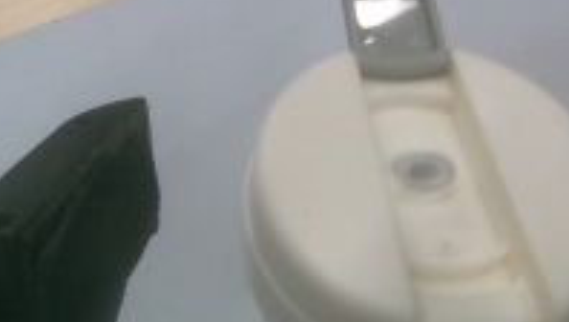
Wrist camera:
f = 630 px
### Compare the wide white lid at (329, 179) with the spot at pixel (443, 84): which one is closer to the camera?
the wide white lid at (329, 179)

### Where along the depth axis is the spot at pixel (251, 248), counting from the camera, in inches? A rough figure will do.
roughly 5 in

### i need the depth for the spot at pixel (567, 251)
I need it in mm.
roughly 118 mm

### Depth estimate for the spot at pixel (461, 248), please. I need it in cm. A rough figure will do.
roughly 12 cm

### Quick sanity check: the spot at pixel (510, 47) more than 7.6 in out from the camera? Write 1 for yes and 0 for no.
1

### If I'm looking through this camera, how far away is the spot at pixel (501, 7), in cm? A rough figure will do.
roughly 36 cm

